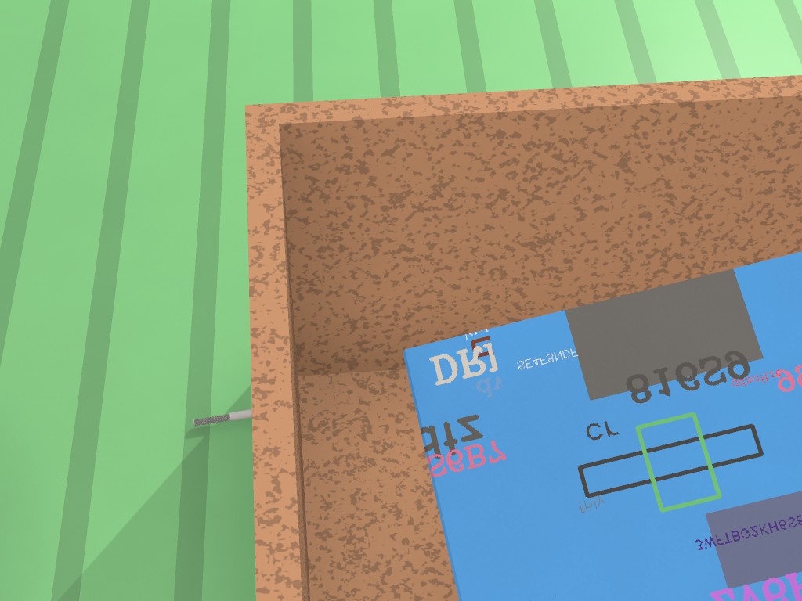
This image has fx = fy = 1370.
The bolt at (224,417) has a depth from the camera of 48 centimeters.
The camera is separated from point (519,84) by 62 centimeters.
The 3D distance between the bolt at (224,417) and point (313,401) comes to 3 centimeters.
